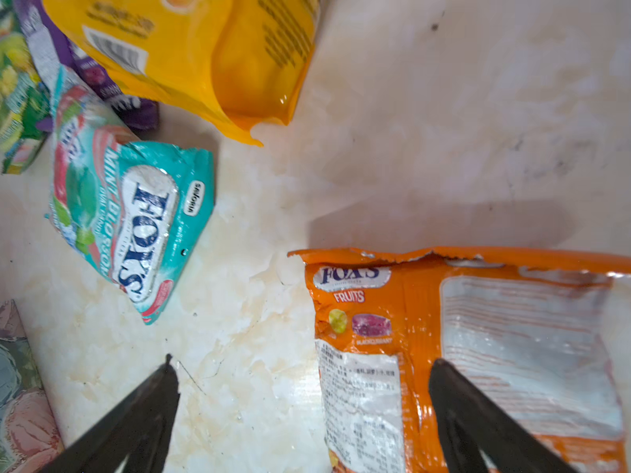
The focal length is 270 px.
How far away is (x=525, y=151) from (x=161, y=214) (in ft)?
0.661

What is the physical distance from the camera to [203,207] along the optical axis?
180mm

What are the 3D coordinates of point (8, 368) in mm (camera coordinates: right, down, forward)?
(-335, 135, 277)

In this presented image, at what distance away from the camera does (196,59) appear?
10.2cm

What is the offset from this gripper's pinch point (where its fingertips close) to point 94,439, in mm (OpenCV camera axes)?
(-47, -1, -34)

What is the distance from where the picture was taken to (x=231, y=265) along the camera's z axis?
187mm

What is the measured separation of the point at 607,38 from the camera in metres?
0.111

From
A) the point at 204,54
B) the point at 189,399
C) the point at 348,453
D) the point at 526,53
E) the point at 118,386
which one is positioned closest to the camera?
the point at 204,54

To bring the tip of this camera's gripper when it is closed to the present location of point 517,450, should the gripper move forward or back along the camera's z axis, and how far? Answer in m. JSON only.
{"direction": "back", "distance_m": 0.034}

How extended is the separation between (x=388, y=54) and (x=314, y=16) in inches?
1.67

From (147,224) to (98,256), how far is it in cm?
6.0

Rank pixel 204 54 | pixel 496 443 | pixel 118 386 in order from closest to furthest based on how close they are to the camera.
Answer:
1. pixel 496 443
2. pixel 204 54
3. pixel 118 386

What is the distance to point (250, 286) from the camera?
0.183 metres

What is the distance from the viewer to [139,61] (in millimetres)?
115

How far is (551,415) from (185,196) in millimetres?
212

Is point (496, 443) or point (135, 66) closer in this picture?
point (496, 443)

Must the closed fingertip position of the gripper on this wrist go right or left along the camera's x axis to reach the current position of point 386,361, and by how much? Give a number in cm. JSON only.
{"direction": "right", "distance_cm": 4.0}

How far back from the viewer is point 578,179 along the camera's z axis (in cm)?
11.9

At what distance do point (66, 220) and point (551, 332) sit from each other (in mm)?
297

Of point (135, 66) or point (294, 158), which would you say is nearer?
point (135, 66)

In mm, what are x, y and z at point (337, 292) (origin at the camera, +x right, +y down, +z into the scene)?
(11, 26, 138)

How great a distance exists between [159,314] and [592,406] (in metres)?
0.250

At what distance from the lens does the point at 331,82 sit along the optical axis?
0.494ft

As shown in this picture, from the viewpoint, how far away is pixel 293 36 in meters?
0.122

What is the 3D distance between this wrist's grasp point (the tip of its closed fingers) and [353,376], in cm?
5.0

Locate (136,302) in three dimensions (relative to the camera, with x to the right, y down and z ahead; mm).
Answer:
(-131, 45, 189)

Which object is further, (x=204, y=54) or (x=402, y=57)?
(x=402, y=57)
